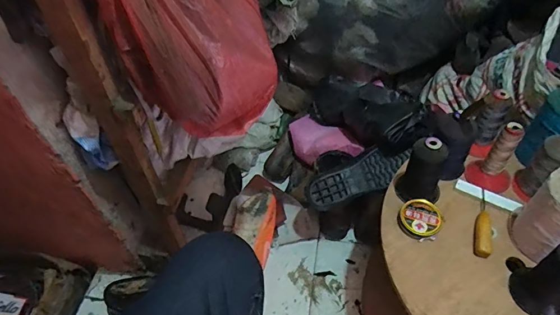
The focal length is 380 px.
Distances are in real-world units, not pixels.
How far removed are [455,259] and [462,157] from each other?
190mm

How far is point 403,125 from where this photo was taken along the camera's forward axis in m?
0.854

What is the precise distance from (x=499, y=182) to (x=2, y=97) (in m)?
0.855

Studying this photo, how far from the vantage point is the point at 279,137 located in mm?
1219

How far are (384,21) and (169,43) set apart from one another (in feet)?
2.344

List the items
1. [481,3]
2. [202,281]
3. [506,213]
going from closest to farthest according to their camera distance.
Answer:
[202,281] < [506,213] < [481,3]

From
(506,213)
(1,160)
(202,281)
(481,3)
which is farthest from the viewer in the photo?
(481,3)

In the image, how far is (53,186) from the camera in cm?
74.4

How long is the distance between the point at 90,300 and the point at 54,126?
51.8 centimetres

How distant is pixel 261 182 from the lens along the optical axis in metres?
1.098

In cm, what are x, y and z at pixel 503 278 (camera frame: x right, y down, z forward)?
(35.2, 19.2, 59.3)

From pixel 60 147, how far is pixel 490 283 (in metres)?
0.734

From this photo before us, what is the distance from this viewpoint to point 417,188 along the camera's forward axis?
0.665 m

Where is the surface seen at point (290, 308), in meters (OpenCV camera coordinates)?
(0.025, 0.363, 0.900)

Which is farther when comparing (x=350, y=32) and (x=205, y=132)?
(x=350, y=32)

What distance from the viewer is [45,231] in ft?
2.946

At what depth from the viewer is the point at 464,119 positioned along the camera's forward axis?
2.102 feet

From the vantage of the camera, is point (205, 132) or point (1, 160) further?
point (1, 160)

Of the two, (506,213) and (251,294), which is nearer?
(251,294)

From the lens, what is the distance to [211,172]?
1141 mm

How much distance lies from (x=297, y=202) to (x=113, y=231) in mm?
487

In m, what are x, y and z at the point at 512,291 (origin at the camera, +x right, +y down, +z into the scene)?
(0.356, 0.206, 0.576)

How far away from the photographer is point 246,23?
531 millimetres
